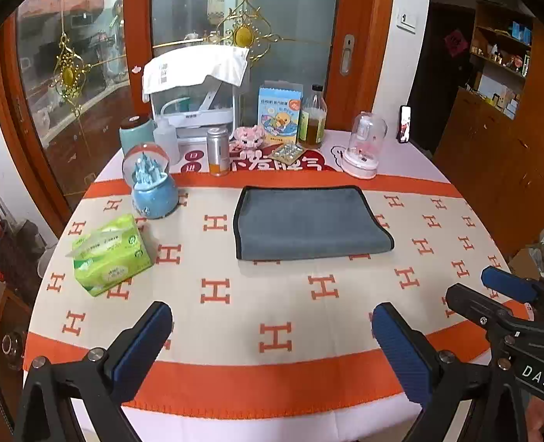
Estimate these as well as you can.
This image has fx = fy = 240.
**Question:** Point to the tissue pack. (Use "none" if it's out of view.)
**Answer:** (110, 253)

**Question:** From where the camera is, is the spot at (398, 97) the more distant one compared to the spot at (175, 124)?
**Answer:** Yes.

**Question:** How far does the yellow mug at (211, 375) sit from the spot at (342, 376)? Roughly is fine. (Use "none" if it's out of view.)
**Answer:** none

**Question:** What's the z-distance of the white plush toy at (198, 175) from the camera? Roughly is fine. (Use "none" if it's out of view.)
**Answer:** none

